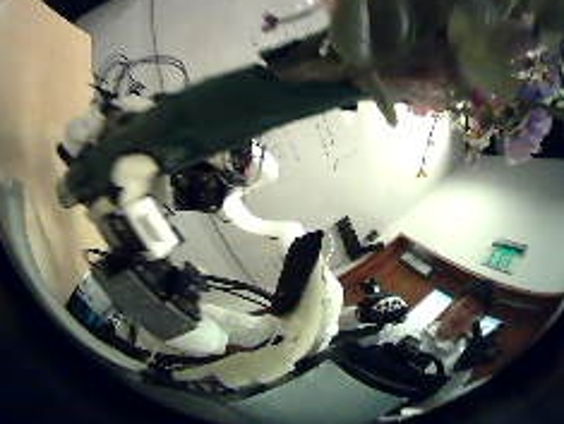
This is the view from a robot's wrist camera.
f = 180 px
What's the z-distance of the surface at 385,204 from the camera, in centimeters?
148.9
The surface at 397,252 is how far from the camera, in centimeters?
145.9
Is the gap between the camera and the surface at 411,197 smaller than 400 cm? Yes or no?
Yes
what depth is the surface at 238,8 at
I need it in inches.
23.6
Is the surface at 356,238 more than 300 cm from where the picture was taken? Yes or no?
No
